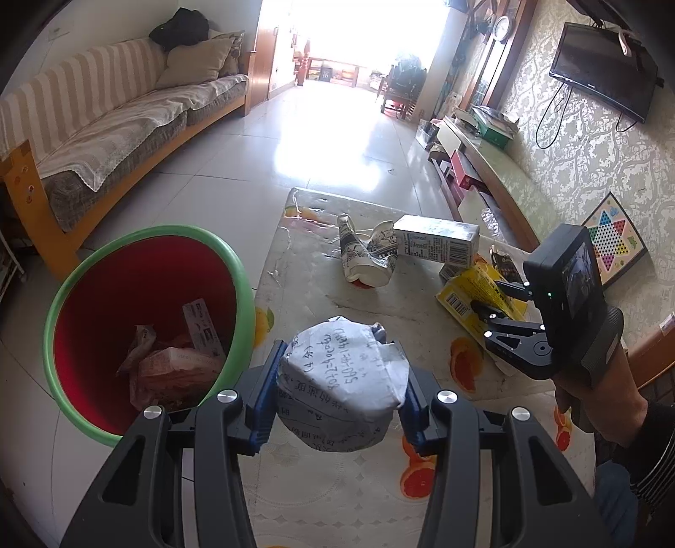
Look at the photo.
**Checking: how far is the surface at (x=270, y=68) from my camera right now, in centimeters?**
Approximately 183.7 centimeters.

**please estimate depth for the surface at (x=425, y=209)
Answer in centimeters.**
Approximately 130.8 centimeters.

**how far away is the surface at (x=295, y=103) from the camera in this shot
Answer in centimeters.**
Approximately 219.1 centimeters.

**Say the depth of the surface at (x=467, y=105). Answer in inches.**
Approximately 66.9 inches.

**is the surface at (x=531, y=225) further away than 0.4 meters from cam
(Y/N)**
Y.

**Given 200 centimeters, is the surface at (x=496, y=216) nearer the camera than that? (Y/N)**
Y.

